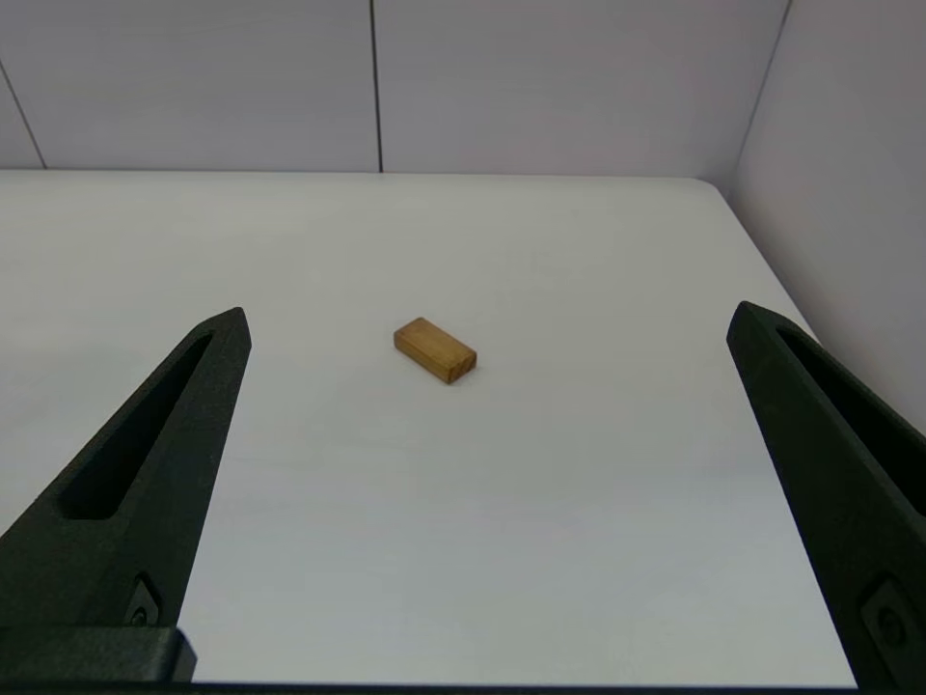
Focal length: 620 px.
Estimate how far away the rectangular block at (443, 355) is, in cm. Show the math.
Actual span ~ 6.1 cm
Endpoints: (400, 327), (468, 372)
Span in the image = sqrt((468 - 400)**2 + (372 - 327)**2) = 82 px
Distance from the camera = focal length * actual span / span in the image = 620 * 6.1 / 82 = 46.1 cm
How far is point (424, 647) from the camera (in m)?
0.294
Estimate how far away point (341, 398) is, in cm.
42.4
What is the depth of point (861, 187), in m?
0.474
